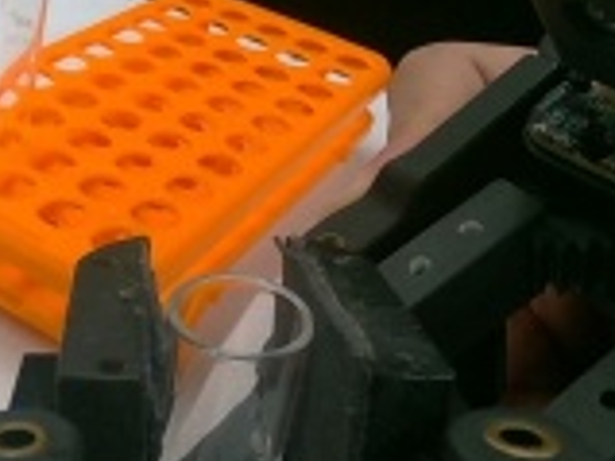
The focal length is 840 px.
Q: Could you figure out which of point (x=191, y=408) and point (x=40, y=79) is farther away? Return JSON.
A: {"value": "point (x=40, y=79)"}
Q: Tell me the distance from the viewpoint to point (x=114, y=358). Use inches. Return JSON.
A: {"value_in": 3.1}
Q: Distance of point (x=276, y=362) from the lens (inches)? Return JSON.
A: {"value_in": 3.5}
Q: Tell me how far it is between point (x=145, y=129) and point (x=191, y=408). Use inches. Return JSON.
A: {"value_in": 10.0}
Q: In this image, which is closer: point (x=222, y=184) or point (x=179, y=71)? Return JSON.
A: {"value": "point (x=222, y=184)"}
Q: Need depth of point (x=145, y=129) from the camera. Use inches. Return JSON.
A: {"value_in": 12.8}
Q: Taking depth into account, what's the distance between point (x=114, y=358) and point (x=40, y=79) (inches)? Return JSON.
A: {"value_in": 11.5}
